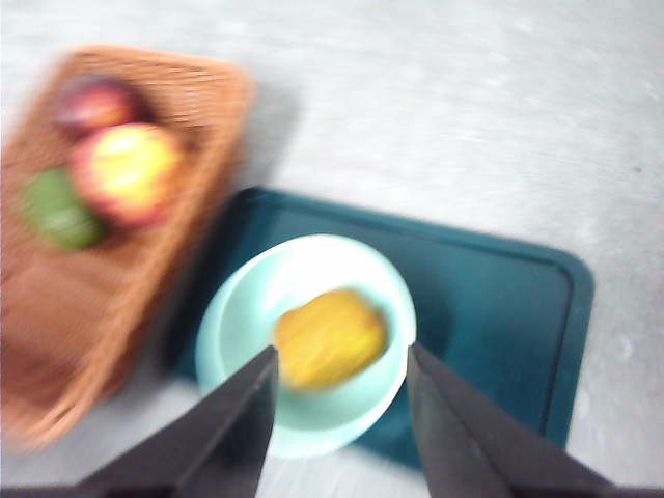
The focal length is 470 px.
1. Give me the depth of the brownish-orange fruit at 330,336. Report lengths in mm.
approximately 267 mm
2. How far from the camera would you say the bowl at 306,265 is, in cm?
approximately 29.8 cm
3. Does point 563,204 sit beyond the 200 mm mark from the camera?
yep
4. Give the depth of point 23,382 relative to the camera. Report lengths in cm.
approximately 32.2 cm
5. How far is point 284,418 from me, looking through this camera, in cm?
approximately 26.0 cm
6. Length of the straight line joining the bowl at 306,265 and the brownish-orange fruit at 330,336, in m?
approximately 0.053 m
